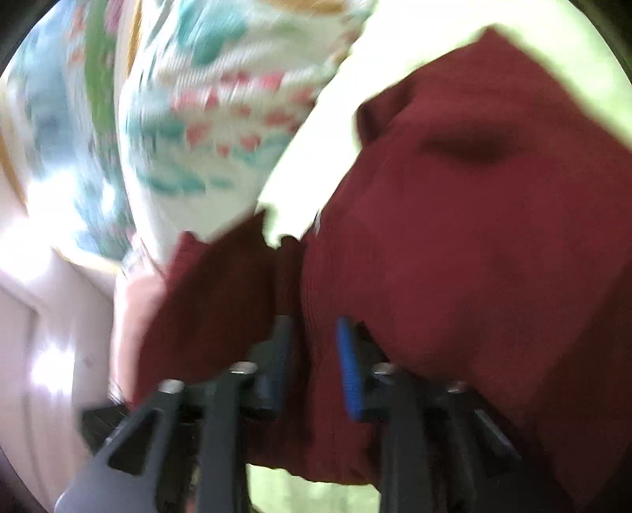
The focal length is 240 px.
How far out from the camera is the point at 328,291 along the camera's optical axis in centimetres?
16.1

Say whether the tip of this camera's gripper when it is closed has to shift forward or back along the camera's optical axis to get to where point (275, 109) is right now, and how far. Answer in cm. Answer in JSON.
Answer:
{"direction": "forward", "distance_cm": 19.9}

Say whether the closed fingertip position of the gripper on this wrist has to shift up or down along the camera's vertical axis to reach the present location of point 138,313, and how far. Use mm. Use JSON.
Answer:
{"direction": "down", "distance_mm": 145}

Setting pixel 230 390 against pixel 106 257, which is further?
pixel 106 257

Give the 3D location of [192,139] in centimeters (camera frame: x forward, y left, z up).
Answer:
(35.5, 21.1, 21.4)

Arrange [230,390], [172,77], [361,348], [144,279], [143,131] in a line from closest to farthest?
[230,390], [361,348], [172,77], [143,131], [144,279]

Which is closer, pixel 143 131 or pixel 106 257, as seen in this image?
pixel 143 131

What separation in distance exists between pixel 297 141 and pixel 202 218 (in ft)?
1.06

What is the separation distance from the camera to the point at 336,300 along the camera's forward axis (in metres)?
0.15

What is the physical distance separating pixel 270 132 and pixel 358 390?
1.329 feet

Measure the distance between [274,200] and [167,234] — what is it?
15.28 inches

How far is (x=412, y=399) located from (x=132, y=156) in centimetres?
56.5

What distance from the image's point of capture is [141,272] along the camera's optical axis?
28.92 inches

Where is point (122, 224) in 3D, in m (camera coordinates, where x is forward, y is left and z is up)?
(0.927, 0.945, 0.177)

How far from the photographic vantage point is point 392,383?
6.9cm

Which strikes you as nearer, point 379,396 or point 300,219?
point 379,396

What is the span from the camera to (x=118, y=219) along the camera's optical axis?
2.926ft

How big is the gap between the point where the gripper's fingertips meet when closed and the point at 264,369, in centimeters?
5.3

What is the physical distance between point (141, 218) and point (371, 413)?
0.73 m

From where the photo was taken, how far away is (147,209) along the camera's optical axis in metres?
0.51

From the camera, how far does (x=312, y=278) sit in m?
0.18

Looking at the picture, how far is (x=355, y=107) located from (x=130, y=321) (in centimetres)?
85.5

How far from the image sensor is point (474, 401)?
5.7 cm

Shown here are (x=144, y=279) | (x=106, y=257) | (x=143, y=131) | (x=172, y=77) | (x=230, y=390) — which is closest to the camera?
(x=230, y=390)

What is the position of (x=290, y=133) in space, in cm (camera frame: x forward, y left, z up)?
(37.2, 3.6, 21.6)

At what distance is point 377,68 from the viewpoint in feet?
0.60

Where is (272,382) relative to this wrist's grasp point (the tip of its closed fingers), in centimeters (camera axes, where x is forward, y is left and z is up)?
(-5.5, 1.4, -0.5)
